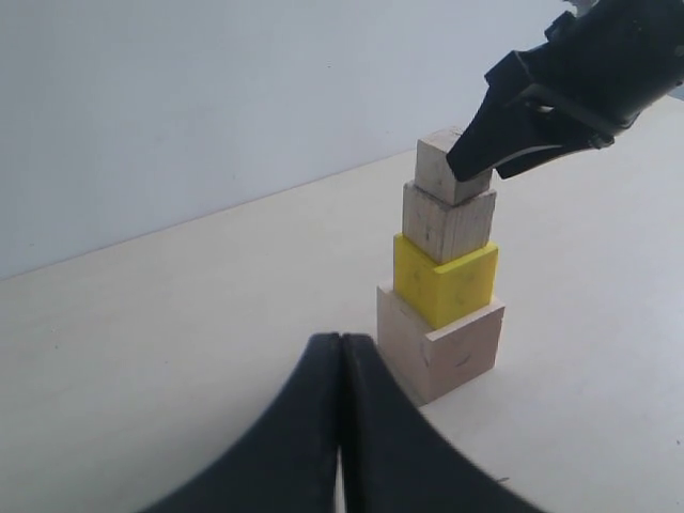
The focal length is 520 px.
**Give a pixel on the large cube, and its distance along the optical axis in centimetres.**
(x=440, y=342), 39cm

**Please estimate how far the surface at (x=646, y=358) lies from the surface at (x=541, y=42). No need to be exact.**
53cm.

